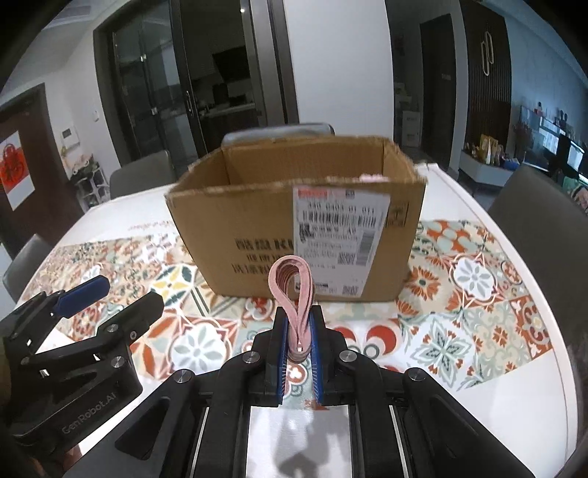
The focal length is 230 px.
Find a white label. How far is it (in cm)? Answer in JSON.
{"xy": [337, 224], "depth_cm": 17.9}
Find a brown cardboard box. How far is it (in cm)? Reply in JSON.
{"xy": [229, 206], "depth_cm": 18.0}
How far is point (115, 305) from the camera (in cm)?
28.3
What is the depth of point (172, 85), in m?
2.129
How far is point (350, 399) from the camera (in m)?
0.062
